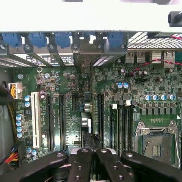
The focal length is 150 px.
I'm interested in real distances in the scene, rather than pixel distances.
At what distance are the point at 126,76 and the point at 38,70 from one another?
139mm

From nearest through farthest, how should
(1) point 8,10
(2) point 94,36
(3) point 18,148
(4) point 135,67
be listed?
(1) point 8,10 → (2) point 94,36 → (3) point 18,148 → (4) point 135,67

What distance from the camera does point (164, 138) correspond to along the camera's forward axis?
254 mm

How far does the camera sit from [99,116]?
0.24m

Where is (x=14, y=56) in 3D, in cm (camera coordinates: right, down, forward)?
(-7.3, -3.3, 13.8)

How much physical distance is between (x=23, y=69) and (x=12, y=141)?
0.12m

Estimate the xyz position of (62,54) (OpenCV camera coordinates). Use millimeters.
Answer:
(-26, -34, 135)

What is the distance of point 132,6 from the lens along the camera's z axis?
0.293 ft

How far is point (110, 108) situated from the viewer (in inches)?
9.61

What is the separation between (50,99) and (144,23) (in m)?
0.18

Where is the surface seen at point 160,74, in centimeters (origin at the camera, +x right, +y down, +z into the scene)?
(11.4, -2.6, 25.1)

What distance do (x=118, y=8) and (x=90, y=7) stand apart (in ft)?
0.05

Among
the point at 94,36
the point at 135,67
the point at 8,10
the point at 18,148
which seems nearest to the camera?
the point at 8,10

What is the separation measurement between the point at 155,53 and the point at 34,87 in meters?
0.19

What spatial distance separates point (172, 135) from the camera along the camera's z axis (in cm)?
25.6

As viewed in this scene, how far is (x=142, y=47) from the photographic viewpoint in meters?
0.21

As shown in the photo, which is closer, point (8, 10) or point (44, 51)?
point (8, 10)

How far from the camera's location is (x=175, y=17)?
9.3cm

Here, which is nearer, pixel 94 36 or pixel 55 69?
pixel 94 36

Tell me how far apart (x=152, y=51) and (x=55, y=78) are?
15.0 cm

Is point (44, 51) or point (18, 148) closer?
point (44, 51)

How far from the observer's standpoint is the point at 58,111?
236 mm

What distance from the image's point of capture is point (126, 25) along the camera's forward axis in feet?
0.29
